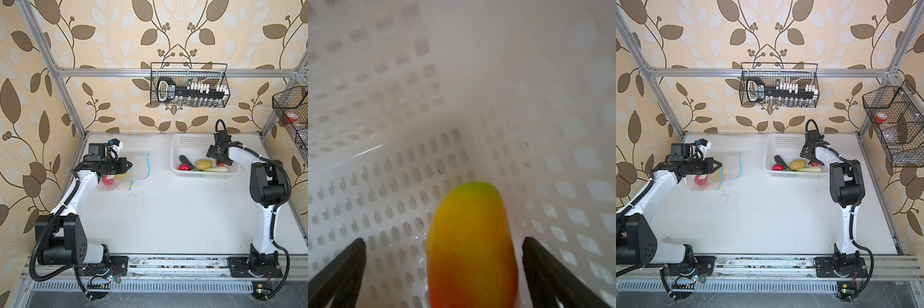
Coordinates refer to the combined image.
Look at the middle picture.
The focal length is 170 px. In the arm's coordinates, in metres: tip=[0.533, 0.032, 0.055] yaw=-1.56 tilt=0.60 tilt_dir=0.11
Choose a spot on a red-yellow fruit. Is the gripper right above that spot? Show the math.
Red-yellow fruit: pixel (472, 240)
Going straight down, the gripper lands at: (442, 248)
Gap right in the picture ≈ 0.015 m
Gap up in the picture ≈ 0.007 m
Picture right, in the arm's axes = (cos(yaw), sin(yaw)) = (cos(-1.56), sin(-1.56)) = (0.011, -1.000)
Picture up, in the arm's axes = (-sin(yaw), cos(yaw)) = (1.000, 0.011)
Move = gap right * picture right + gap up * picture up = 0.015 * (0.011, -1.000) + 0.007 * (1.000, 0.011) = (0.007, -0.015) m
Target = tip + move = (0.533, 0.032) + (0.007, -0.015) = (0.540, 0.017) m
Distance to move = sqrt(0.007^2 + (-0.015)^2) = 0.017 m
Lined up (within 0.02 m)? 0.017 < 0.02, so yes
